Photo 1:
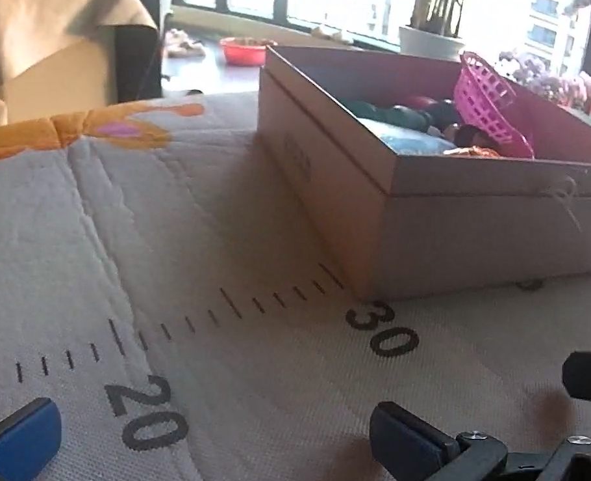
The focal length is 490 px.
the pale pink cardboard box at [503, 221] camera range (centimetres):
19.9
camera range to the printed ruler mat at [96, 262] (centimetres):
20.5
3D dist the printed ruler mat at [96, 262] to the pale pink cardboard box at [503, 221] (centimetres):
18.2
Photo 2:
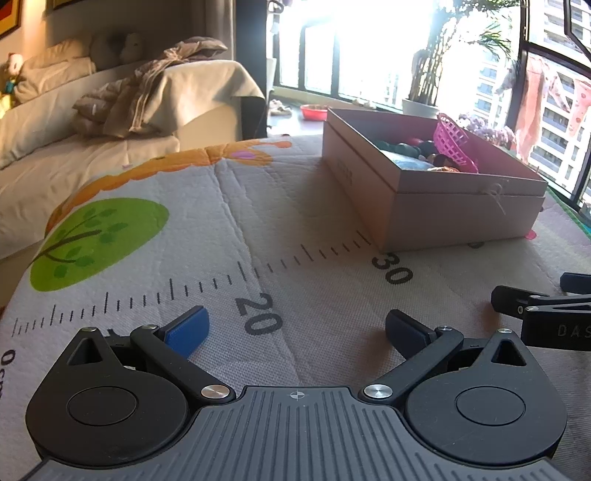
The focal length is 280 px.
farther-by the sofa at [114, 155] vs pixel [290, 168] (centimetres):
33.7
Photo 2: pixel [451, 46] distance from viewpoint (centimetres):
135.5
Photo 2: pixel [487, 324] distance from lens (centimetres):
14.4
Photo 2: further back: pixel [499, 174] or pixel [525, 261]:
pixel [499, 174]
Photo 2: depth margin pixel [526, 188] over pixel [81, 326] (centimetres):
5.1
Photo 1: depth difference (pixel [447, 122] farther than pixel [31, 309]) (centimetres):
14.0
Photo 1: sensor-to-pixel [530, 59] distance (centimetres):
155.7
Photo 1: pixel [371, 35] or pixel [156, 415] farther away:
pixel [371, 35]
